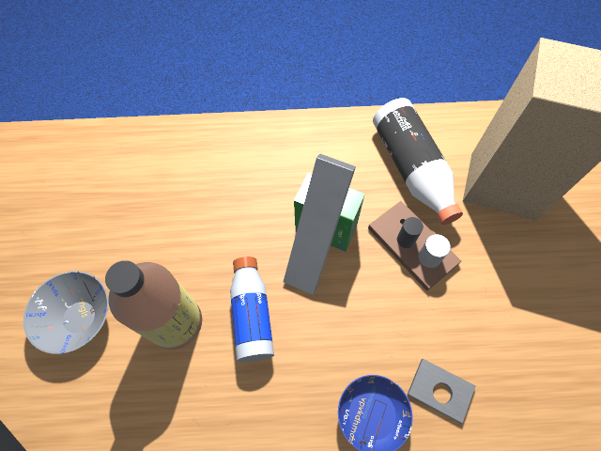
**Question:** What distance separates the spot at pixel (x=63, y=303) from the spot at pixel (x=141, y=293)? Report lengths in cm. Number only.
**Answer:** 21

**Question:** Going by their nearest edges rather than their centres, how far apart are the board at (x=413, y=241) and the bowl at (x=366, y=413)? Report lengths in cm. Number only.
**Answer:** 13

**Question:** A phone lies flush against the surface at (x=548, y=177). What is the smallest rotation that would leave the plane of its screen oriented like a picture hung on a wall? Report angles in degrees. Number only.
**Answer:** 0

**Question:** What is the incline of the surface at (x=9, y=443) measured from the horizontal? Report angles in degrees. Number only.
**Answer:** 90

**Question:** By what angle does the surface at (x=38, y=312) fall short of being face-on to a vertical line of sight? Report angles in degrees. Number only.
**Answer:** 50

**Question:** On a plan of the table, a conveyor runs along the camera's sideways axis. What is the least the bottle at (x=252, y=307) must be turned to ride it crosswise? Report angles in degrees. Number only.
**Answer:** 8

